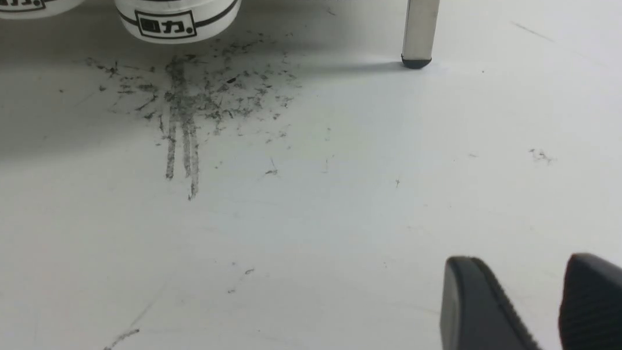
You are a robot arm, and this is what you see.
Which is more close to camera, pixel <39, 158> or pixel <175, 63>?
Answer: Pixel <39, 158>.
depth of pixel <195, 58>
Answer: 0.406 meters.
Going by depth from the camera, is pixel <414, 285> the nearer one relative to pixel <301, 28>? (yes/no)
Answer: Yes.
